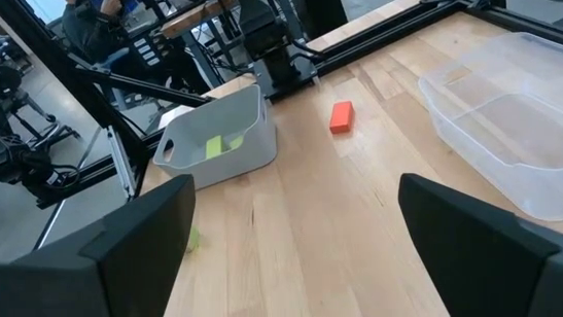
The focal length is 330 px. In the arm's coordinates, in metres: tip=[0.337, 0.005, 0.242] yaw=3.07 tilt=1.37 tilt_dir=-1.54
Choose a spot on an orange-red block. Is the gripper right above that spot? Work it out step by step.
Orange-red block: at (342, 109)
Spot straight below the gripper: below the image
Gap right in the image ≈ 0.008 m
Gap up in the image ≈ 0.387 m
Image right, in the arm's axes = (cos(yaw), sin(yaw)) = (cos(3.07), sin(3.07)) = (-0.997, 0.072)
Image up, in the arm's axes = (-sin(yaw), cos(yaw)) = (-0.072, -0.997)
Move = gap right × image right + gap up × image up = 0.008 × (-0.997, 0.072) + 0.387 × (-0.072, -0.997) = (-0.036, -0.385) m
Goal = tip + move = (0.337, 0.005) + (-0.036, -0.385) = (0.301, -0.380) m
Length of the move = √((-0.036)² + (-0.385)²) = 0.387 m
Lined up (within 0.02 m)? 0.387 ≥ 0.02, so no
